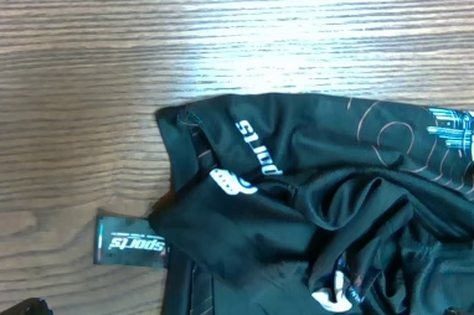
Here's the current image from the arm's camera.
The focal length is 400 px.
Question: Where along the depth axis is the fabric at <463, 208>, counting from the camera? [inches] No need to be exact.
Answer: Roughly 10 in.

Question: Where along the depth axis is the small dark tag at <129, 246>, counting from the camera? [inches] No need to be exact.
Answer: Roughly 10 in.

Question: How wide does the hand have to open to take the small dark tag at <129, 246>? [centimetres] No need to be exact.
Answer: Roughly 3 cm.

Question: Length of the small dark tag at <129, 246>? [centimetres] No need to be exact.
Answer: Roughly 4 cm.

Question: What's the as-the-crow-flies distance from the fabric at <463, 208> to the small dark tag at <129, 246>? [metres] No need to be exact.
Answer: Roughly 0.21 m.

